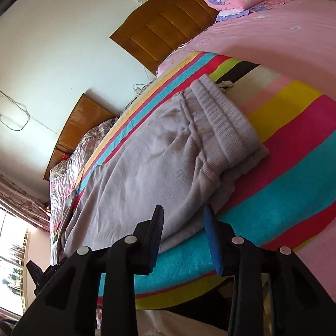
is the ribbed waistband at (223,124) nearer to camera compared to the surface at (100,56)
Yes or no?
Yes.
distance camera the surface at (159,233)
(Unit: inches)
4.0 in.
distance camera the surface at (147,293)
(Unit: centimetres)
15.5 cm.
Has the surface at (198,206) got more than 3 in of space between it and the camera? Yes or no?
Yes.
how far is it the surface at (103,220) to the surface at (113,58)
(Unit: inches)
62.4 in.
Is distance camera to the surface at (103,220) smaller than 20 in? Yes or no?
Yes.
